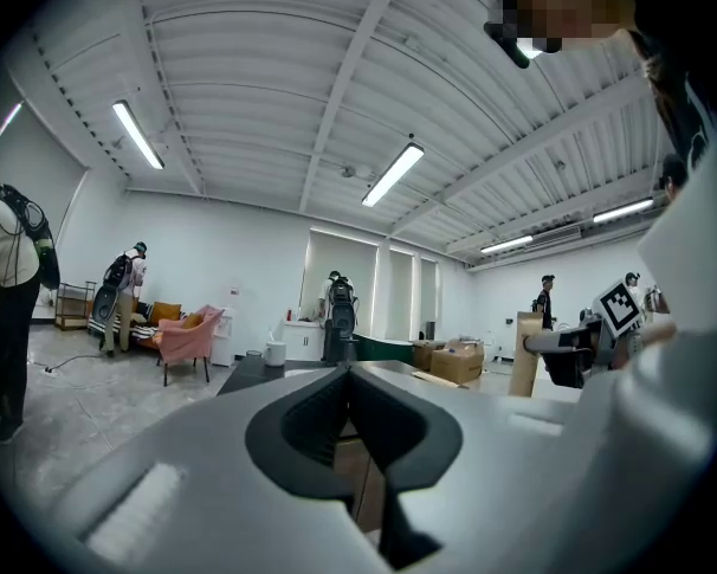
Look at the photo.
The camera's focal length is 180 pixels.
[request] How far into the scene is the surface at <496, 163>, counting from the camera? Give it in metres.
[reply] about 1.584 metres
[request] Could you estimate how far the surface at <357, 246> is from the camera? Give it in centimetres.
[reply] about 371.5 centimetres
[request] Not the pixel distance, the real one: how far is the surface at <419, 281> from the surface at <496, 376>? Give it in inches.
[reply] about 101.4 inches
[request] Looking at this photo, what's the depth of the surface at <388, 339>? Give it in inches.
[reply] about 145.9 inches
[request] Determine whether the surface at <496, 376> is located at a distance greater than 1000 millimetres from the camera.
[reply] yes
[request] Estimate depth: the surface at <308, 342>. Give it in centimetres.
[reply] about 250.3 centimetres
